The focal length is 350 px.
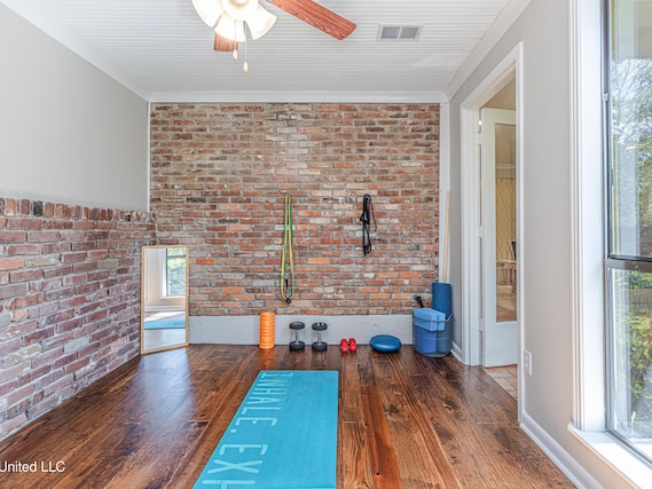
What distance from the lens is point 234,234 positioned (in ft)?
12.6

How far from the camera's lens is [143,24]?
8.41ft

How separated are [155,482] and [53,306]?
4.91 ft

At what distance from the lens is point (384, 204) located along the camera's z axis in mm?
3802

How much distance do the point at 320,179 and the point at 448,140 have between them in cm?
142

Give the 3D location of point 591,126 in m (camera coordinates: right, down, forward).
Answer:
(1.24, -0.55, 1.64)

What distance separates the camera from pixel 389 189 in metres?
3.80

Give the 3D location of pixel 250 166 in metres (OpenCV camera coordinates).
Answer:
(-0.81, -0.84, 3.83)

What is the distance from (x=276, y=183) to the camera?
3824 mm

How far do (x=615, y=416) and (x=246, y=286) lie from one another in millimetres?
3144

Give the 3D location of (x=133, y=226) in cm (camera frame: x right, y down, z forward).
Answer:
(-187, -18, 349)

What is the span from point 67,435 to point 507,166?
390cm

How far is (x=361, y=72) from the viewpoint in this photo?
3.28m

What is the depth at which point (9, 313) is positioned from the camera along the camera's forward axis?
7.01ft

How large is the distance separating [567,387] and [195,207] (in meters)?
3.53

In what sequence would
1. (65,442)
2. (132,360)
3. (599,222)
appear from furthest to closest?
1. (132,360)
2. (65,442)
3. (599,222)

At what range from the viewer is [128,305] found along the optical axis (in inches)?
135

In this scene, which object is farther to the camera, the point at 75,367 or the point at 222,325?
the point at 222,325

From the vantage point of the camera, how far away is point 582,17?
165 cm

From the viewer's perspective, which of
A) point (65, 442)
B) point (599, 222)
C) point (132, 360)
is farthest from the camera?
point (132, 360)

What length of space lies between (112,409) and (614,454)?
284 cm

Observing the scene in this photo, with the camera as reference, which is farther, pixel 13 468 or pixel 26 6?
pixel 26 6

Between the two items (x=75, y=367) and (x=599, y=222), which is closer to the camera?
(x=599, y=222)
